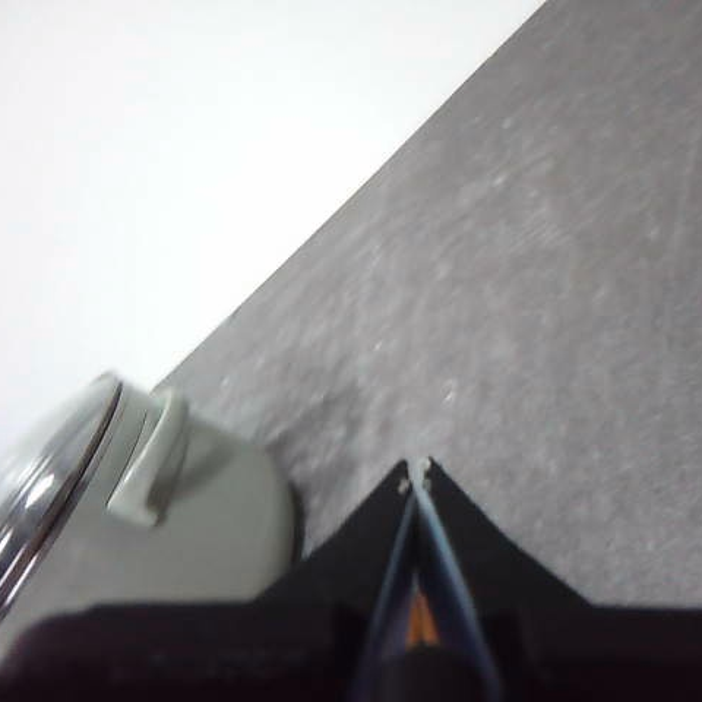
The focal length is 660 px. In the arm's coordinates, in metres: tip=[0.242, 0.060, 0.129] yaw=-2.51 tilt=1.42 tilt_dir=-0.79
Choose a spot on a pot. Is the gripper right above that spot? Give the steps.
Pot: at (129, 543)
Going straight down, the gripper lands: below the image
Gap right in the image ≈ -0.204 m
Gap up in the image ≈ 0.112 m
Image right, in the arm's axes = (cos(yaw), sin(yaw)) = (cos(-2.51), sin(-2.51)) = (-0.807, -0.590)
Image up, in the arm's axes = (-sin(yaw), cos(yaw)) = (0.590, -0.807)
Move = gap right × image right + gap up × image up = -0.204 × (-0.807, -0.590) + 0.112 × (0.590, -0.807) = (0.231, 0.030) m
Goal = tip + move = (0.242, 0.060) + (0.231, 0.030) = (0.473, 0.090) m
Distance to move = √(0.231² + 0.030²) = 0.233 m
Lined up (within 0.02 m)? 0.233 ≥ 0.02, so no
